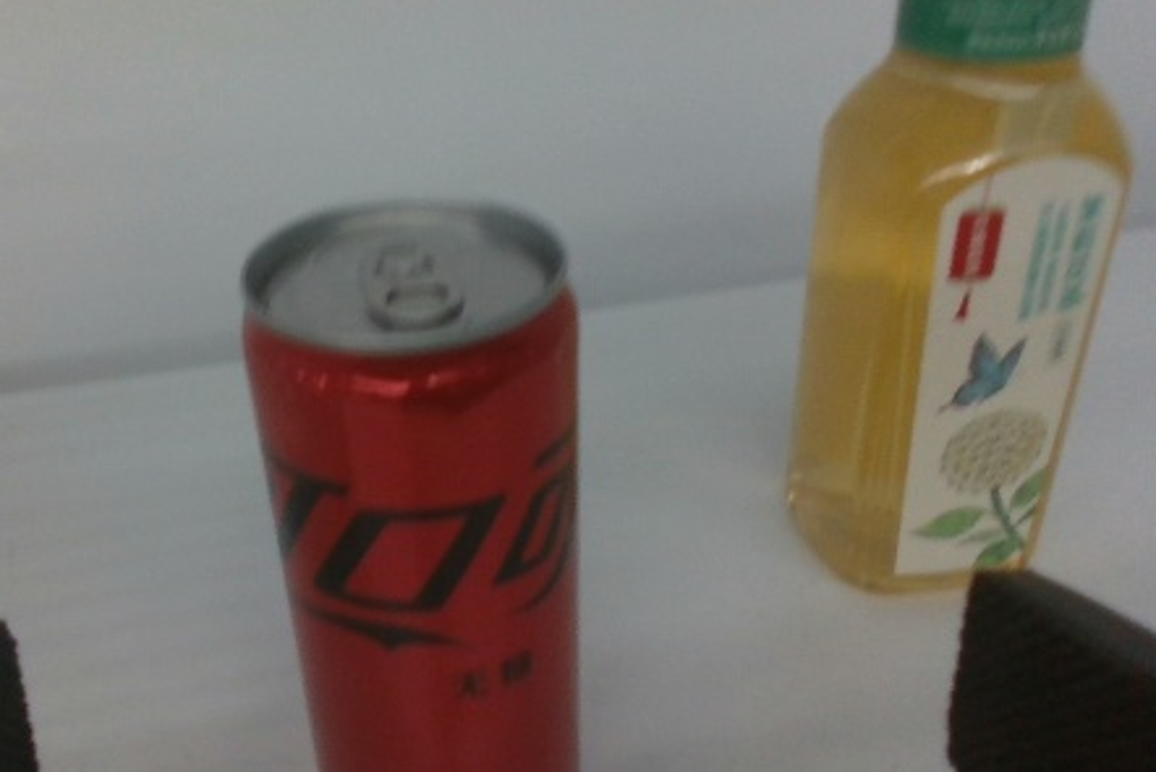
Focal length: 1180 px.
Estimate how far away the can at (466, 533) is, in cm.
21.0
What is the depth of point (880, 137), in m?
0.280
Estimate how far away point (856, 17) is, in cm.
48.1
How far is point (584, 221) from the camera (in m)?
0.510
